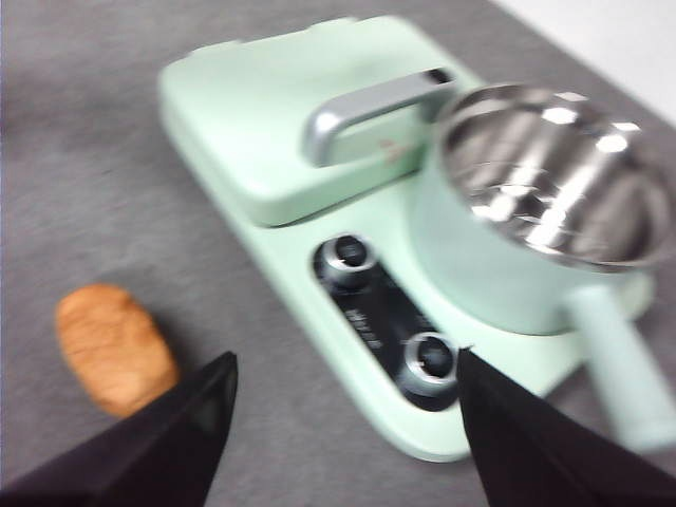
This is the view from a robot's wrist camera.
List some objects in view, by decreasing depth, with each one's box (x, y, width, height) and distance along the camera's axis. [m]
- mint green saucepan: [412, 84, 264, 366], 0.358 m
- mint green toy stove: [159, 17, 424, 445], 0.343 m
- orange-brown bread nugget: [55, 284, 124, 133], 0.279 m

